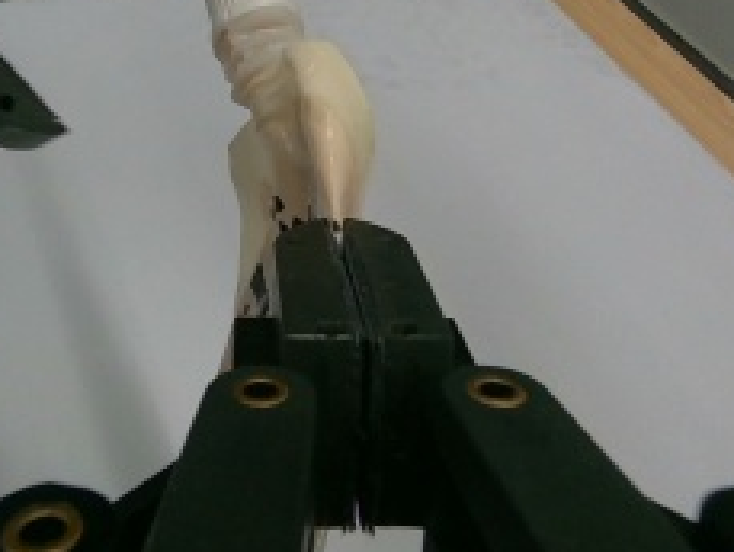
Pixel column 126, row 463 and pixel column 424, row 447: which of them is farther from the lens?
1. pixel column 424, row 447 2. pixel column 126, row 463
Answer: 2.
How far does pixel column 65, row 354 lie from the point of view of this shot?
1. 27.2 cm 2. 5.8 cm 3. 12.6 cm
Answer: 1.
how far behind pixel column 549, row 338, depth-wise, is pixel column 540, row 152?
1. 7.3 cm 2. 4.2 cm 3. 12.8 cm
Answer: 1.
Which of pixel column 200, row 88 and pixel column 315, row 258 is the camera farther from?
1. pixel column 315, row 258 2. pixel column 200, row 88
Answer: 2.
